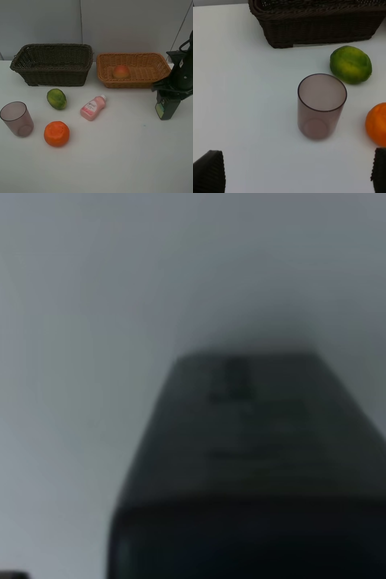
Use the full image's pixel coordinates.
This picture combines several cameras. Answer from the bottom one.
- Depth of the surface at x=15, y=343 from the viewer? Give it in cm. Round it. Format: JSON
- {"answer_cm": 20}
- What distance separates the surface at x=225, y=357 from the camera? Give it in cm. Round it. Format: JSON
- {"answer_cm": 21}
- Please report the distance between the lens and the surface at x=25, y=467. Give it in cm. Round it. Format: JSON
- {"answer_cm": 21}
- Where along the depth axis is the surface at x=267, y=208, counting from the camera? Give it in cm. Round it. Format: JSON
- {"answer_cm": 20}
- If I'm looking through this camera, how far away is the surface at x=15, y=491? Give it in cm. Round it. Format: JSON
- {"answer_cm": 21}
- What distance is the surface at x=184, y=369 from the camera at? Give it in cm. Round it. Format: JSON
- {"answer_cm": 20}
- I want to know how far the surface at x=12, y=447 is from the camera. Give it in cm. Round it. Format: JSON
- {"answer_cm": 21}
